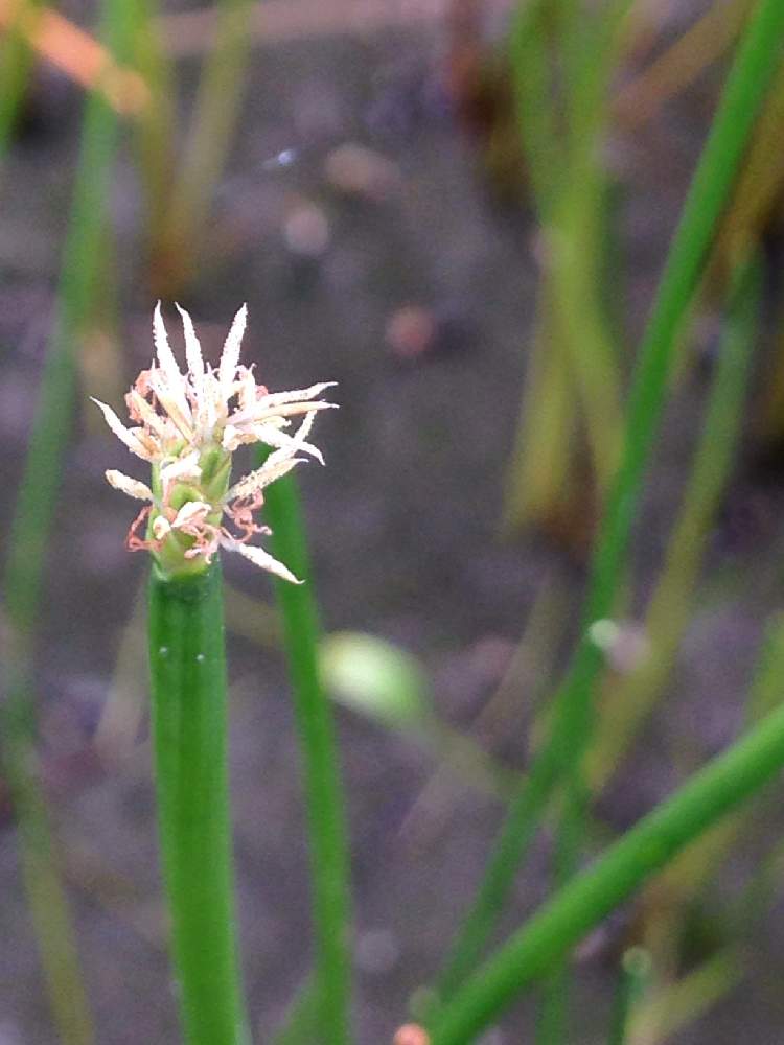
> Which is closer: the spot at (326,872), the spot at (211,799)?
The spot at (211,799) is closer to the camera.
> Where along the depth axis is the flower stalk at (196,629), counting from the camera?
About 8.9 cm.
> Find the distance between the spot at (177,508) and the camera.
The camera is 8.6 cm from the spot at (177,508).
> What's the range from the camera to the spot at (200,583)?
About 8.8 cm from the camera.
